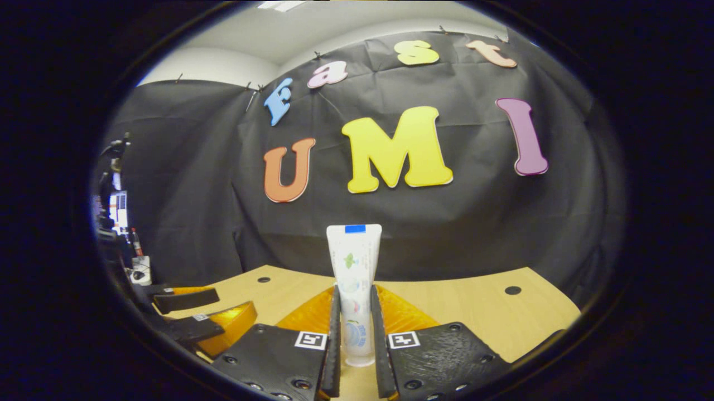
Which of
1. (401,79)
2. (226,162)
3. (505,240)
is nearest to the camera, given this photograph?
(505,240)

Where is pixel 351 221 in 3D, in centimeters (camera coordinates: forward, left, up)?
(60.8, 2.2, -6.3)

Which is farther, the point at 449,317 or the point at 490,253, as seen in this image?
the point at 490,253

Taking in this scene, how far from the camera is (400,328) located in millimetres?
70

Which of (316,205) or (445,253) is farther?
(316,205)

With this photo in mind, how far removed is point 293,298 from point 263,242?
45.0 cm

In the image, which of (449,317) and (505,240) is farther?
(505,240)

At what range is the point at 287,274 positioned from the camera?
0.66m

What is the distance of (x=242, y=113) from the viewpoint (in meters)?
1.01

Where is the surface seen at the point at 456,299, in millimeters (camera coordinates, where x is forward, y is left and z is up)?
(367, -273, -296)

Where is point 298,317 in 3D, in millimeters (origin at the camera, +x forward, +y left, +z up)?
(82, 35, -76)

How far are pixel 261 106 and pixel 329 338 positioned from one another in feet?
4.78

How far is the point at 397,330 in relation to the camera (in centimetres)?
6.8

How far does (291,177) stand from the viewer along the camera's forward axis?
2.449ft

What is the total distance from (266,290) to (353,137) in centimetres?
71.7

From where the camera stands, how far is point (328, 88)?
0.71 metres

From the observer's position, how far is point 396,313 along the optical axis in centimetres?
8.8

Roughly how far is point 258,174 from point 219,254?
648 millimetres

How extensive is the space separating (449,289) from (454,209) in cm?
28.2

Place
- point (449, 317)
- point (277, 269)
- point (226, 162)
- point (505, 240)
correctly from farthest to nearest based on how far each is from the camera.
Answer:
point (226, 162) → point (277, 269) → point (505, 240) → point (449, 317)

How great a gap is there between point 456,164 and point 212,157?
1.35m

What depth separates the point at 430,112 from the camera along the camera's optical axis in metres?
0.50

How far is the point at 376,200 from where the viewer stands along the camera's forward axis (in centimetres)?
58.3
